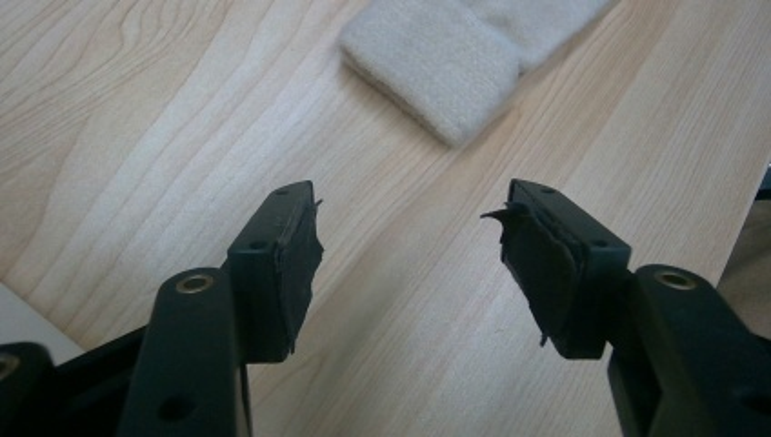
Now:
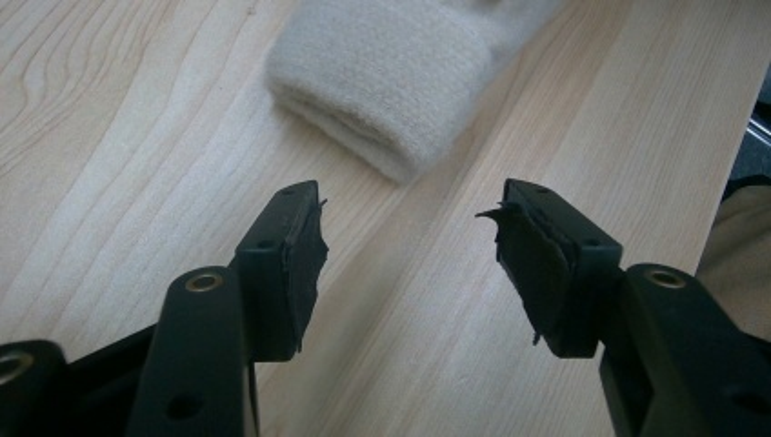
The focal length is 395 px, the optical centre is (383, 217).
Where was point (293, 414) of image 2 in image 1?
[339, 345]
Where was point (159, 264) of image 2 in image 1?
[226, 197]
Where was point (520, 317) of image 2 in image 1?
hidden
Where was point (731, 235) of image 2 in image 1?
[763, 238]
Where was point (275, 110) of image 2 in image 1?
[341, 71]
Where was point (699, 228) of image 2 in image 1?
[733, 219]
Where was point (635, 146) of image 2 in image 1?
[673, 138]
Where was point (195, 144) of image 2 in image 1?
[266, 95]
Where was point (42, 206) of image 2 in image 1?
[128, 135]
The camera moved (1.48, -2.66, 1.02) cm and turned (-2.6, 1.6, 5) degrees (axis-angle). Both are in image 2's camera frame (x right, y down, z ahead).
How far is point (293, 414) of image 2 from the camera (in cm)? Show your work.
Match in image 1: (339, 345)
Lens distortion: small
Corrected for the turn = (339, 345) rotated by (2.6, -1.6, -5) degrees = (339, 330)
Disparity in y = 330 - 414 = -84 px
Pixels from centre = 330 - 217 = 113 px
Depth = (focal length * move down - pixels from centre * move ahead) / disparity = (395 * (-2.66) - 113 * 1.02) / (-84) = (-1050.7 - 115.26) / (-84) = -1165.96 / (-84) = 13.9 cm
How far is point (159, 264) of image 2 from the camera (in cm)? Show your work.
Match in image 1: (226, 197)
Lens distortion: small
Corrected for the turn = (226, 197) rotated by (2.6, -1.6, -5) degrees = (211, 193)
Disparity in y = 193 - 264 = -71 px
Pixels from centre = 193 - 217 = -24 px
Depth = (focal length * move down - pixels from centre * move ahead) / disparity = (395 * (-2.66) - (-24) * 1.02) / (-71) = (-1050.7 - (-24.48)) / (-71) = -1026.22 / (-71) = 14.5 cm
